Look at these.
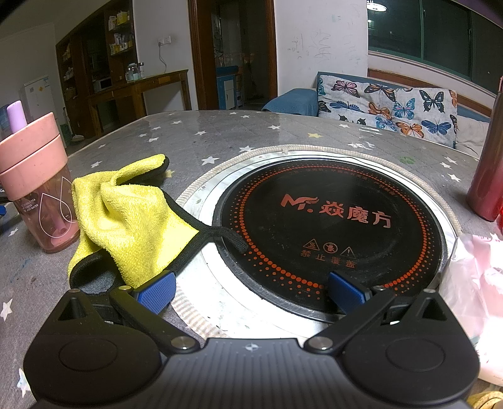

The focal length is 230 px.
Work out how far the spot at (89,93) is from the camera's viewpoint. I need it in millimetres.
2835mm.
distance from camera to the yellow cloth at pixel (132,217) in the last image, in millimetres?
152mm.
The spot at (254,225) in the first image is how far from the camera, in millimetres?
212mm.
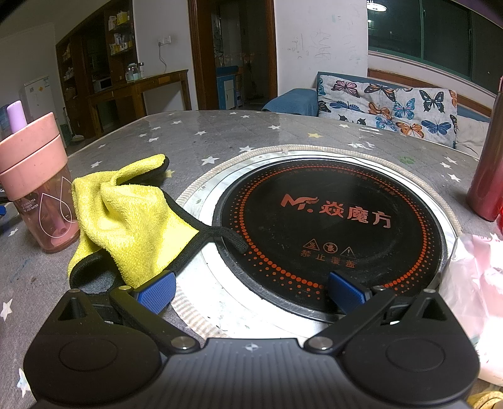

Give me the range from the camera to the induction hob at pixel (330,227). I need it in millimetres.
205mm.
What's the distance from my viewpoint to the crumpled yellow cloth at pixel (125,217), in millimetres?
152mm.
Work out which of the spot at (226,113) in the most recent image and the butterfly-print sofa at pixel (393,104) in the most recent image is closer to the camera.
The spot at (226,113) in the most recent image.
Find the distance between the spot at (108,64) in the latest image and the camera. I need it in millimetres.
3173mm.
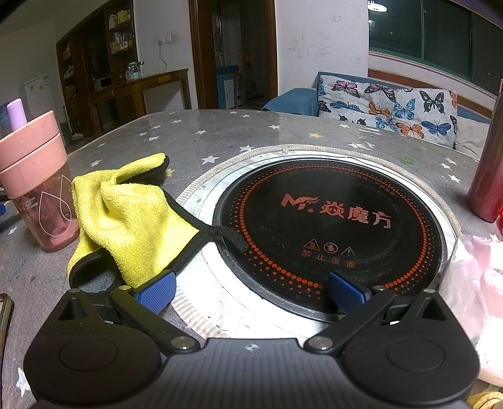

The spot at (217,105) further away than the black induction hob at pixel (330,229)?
Yes.
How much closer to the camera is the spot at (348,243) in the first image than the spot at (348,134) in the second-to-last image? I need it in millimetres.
208mm.
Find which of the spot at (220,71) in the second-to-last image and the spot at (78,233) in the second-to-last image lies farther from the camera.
The spot at (220,71) in the second-to-last image.
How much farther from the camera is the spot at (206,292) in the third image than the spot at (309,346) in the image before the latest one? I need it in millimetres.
102mm.
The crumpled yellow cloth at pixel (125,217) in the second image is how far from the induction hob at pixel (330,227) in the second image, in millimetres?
171mm.
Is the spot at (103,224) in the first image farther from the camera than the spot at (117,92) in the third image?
No.
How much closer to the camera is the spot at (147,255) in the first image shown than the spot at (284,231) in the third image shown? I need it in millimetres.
54mm.
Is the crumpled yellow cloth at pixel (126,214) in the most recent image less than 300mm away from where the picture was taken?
Yes.
